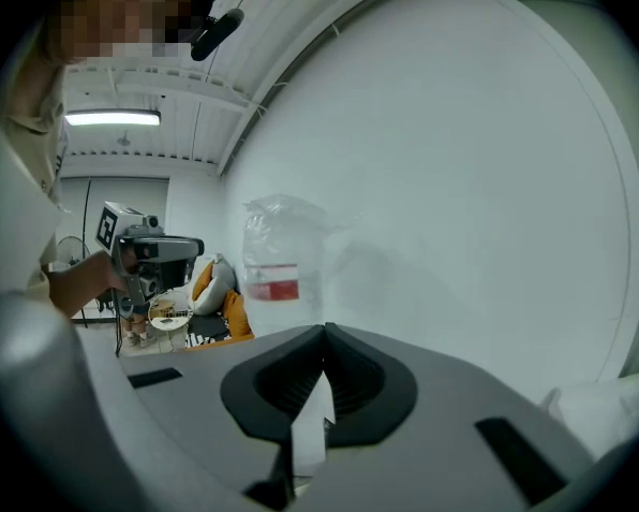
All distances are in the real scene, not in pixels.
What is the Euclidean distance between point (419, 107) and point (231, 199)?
261.1 cm
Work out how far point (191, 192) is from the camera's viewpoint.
258.3 cm
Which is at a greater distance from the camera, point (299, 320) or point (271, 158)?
point (271, 158)
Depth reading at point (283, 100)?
108.2 cm
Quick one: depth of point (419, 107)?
36.5 cm
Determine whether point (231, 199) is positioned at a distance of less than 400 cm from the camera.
yes
